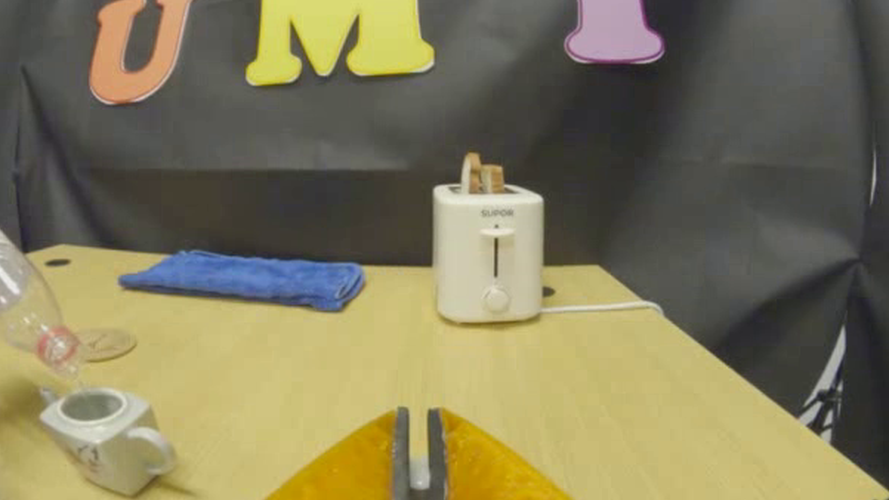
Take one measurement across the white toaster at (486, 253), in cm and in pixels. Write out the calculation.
Physical span ≈ 12.3 cm
Opposite edges: (434, 253), (542, 255)
Span in the image = √((542 - 434)² + (255 - 253)²) = 108 px
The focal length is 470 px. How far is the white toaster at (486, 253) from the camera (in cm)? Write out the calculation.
Distance from the camera = focal length · physical span / span in the image = 470 · 12.3 / 108 = 53.5 cm
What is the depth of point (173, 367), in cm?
37.7
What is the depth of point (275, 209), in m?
0.802
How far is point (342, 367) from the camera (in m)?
0.414
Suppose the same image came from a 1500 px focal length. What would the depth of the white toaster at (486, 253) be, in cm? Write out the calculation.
Distance from the camera = focal length · physical span / span in the image = 1500 · 12.3 / 108 = 170.8 cm
